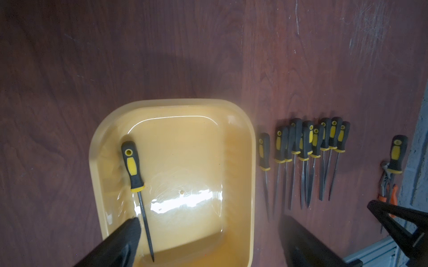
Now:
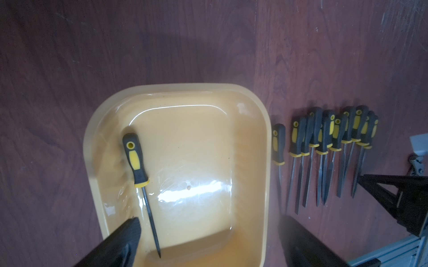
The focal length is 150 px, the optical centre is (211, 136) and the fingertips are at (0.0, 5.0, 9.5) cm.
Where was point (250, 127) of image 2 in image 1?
[238, 136]
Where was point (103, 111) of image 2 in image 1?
[107, 123]
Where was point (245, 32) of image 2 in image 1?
[233, 53]
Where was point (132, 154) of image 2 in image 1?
[129, 160]
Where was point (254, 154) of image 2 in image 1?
[241, 160]
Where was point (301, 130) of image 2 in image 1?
[284, 139]
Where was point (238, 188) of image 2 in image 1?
[228, 192]
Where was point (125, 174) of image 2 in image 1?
[122, 179]
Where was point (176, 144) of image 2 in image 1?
[171, 151]
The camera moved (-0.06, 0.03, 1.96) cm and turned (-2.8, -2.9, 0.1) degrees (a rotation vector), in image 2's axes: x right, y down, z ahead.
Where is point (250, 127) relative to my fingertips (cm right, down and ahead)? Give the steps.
In image 1: (238, 136)
Lens distortion: small
Without the rotation = (238, 136) rotated by (2.8, 2.9, -0.1) degrees = (246, 129)
Shift in x = 246 - 250 = -4 px, too small to triangulate
Depth by eye: about 17.3 cm
Right of the camera = (x - centre x) * depth / focal length = (250 - 211) * 17.3 / 150 = 4.5 cm
Down from the camera = (y - centre y) * depth / focal length = (127 - 136) * 17.3 / 150 = -1.0 cm
From the fingertips = (right, down, depth) - fingertips = (4.5, -1.0, 17.3) - (0.0, 5.0, 9.5) = (4.5, -6.0, 7.8) cm
Between the fingers? no
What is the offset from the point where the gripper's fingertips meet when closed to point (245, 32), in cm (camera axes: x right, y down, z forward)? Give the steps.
In image 1: (233, 53)
Lens distortion: small
Without the rotation = (233, 53) rotated by (2.8, 2.9, -0.1) degrees = (241, 42)
Shift in y = 42 - 32 = 10 px
Pixels from centre = 42 - 136 = -94 px
Depth = (focal length * move down - pixels from centre * move ahead) / shift = (150 * 0.03 - (-94) * 1.96) / 10 = (4.5 - (-184.24)) / 10 = 188.74 / 10 = 18.9 cm
Right of the camera: about 4.3 cm
Down from the camera: about -12.4 cm
From the fingertips = (right, down, depth) - fingertips = (4.3, -12.4, 18.9) - (0.0, 5.0, 9.5) = (4.3, -17.4, 9.4) cm
Between the fingers? no
